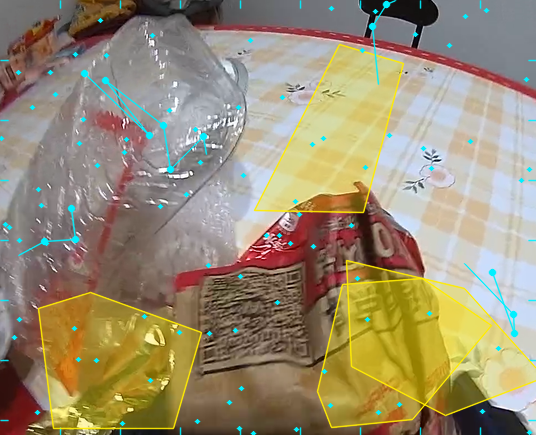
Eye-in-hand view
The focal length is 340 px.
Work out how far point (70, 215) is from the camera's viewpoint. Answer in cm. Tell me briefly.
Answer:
Somewhere near 13.0 cm.
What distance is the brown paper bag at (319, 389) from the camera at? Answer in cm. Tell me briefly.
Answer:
8.1 cm, roughly.
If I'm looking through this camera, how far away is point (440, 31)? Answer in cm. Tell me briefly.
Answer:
104.6 cm.
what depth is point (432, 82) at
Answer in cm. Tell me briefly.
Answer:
Roughly 39.1 cm.
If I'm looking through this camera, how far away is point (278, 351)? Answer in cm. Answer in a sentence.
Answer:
It's 9.1 cm away.
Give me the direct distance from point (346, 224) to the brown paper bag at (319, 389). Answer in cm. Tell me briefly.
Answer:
Around 4.8 cm.
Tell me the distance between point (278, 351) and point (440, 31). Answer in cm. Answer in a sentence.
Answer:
I get 137.9 cm.
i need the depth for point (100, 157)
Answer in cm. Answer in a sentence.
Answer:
I'd say 12.5 cm.
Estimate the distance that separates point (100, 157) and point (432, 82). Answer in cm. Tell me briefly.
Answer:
roughly 41.4 cm
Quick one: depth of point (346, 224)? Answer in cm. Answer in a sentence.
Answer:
The depth is 9.8 cm.
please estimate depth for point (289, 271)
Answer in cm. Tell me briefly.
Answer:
11.0 cm.
